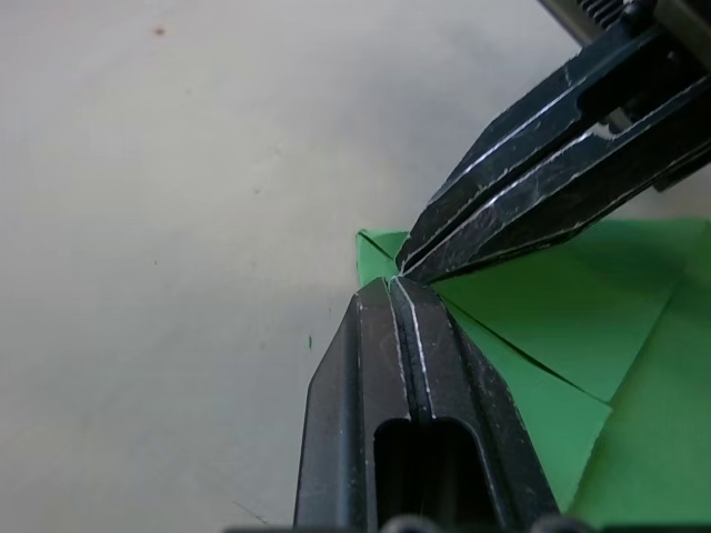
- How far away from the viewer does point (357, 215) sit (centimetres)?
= 11.7
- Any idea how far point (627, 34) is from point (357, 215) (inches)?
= 2.8
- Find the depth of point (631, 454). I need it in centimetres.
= 8.6
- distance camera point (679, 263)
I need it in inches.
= 4.1
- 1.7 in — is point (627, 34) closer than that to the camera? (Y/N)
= N.
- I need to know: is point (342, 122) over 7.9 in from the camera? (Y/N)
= N.
